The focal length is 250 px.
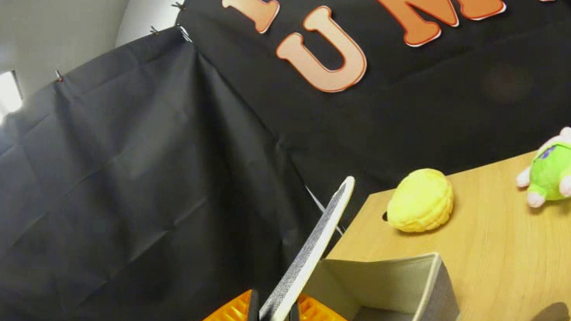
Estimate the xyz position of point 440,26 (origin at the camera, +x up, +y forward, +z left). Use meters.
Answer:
(0.418, 0.484, -0.407)

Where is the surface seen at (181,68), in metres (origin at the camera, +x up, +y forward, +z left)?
(0.552, 1.147, 0.519)

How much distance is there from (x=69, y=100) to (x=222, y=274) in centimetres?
116.6

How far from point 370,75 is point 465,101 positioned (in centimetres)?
30.5

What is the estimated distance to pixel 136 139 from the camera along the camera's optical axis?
0.944 meters

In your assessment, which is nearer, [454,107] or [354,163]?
[454,107]

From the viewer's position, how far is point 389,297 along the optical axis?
0.293m

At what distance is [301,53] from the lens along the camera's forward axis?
0.859m

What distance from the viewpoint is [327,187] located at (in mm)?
1072

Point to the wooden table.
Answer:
(538, 260)

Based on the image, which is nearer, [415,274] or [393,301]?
[415,274]

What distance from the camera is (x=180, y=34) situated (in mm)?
1259

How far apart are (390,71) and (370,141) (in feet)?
0.978

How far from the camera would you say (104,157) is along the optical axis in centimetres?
86.4

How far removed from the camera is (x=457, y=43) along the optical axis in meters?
0.479

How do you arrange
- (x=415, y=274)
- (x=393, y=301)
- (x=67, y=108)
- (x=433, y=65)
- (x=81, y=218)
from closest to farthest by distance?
1. (x=415, y=274)
2. (x=393, y=301)
3. (x=433, y=65)
4. (x=81, y=218)
5. (x=67, y=108)

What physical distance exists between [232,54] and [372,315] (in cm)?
122.8

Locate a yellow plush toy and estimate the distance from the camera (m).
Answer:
(423, 201), 0.454 m

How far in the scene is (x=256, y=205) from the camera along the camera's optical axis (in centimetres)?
100.7

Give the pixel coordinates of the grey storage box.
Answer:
(435, 299)
